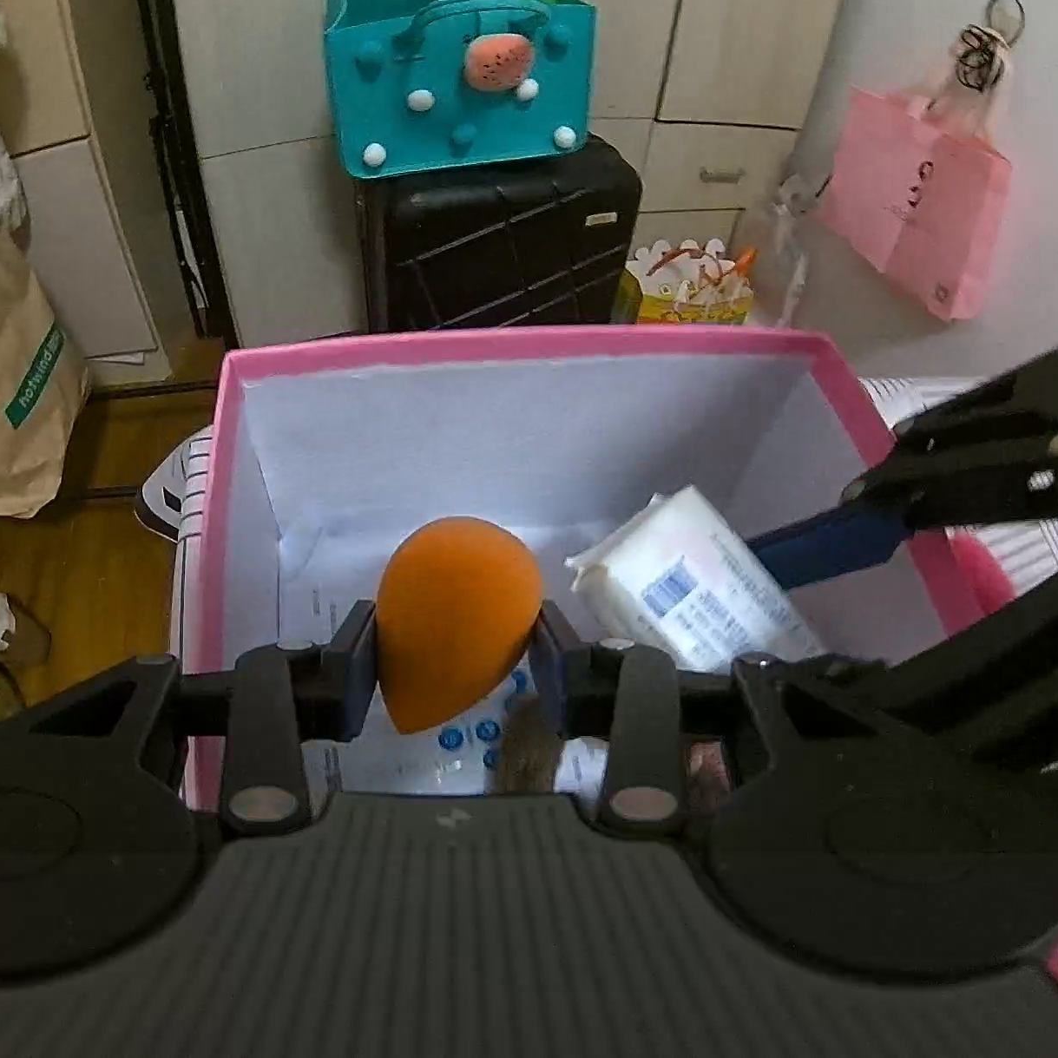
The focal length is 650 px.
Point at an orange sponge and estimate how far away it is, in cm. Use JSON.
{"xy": [458, 597], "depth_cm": 13.5}
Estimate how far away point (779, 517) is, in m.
0.234
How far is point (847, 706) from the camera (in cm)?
7.6
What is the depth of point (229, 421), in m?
0.169
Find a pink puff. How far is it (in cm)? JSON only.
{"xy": [496, 61], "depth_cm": 56.7}
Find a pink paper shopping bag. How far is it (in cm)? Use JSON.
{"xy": [916, 193], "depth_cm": 70.1}
